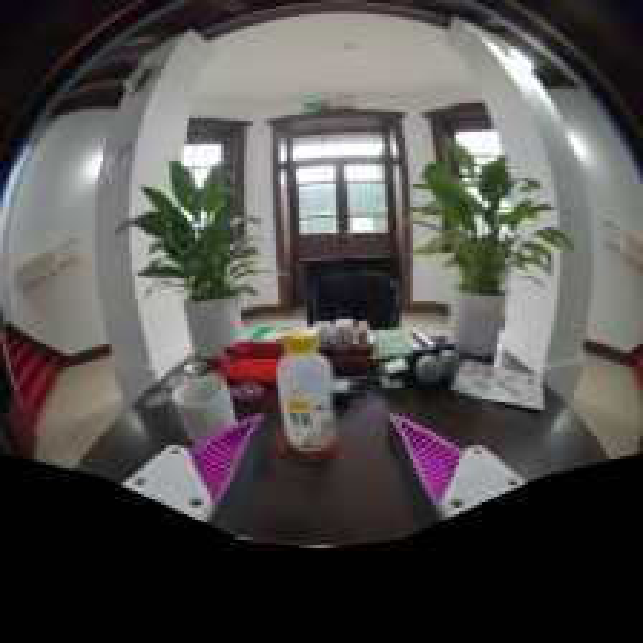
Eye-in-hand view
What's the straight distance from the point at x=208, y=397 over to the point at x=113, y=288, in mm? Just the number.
1176
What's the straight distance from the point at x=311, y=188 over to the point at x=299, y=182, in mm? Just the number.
226
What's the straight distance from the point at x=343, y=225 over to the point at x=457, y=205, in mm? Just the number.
3787
